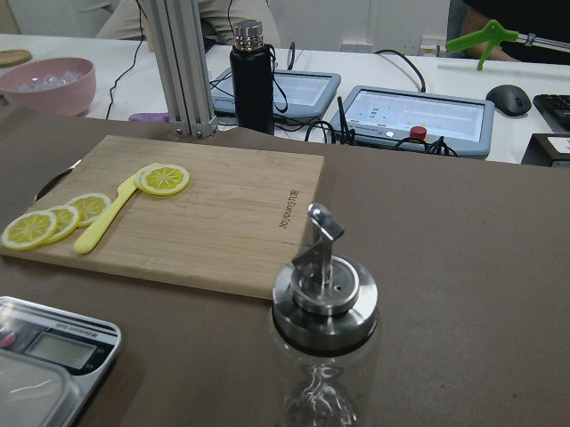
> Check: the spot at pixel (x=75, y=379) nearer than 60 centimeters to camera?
yep
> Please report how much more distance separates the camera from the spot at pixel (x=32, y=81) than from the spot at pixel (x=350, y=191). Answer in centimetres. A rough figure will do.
41 centimeters
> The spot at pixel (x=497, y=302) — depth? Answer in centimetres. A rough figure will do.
39 centimeters
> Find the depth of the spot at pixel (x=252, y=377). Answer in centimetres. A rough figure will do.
34 centimeters
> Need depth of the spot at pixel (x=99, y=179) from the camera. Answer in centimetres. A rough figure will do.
53 centimeters
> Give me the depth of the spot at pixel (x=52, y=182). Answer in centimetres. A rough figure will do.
55 centimeters
